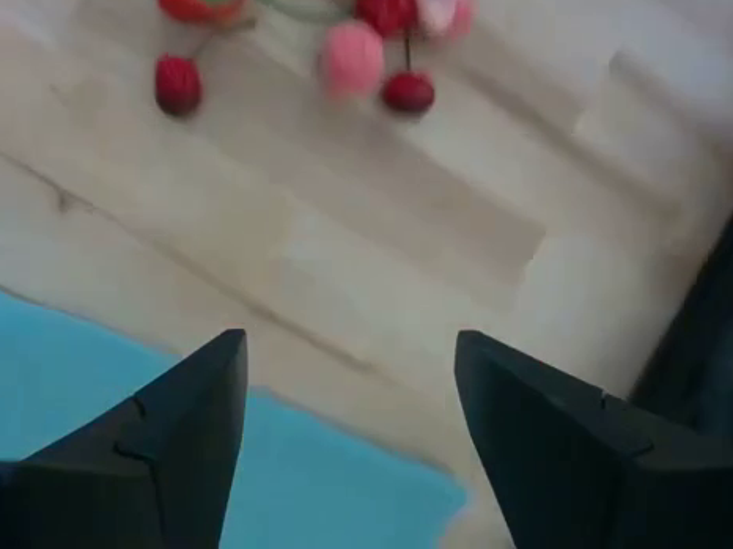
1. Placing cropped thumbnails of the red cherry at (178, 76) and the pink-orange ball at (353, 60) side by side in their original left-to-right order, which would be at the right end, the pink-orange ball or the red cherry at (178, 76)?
The pink-orange ball
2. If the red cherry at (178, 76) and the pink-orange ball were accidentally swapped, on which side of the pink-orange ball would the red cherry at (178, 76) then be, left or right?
Right
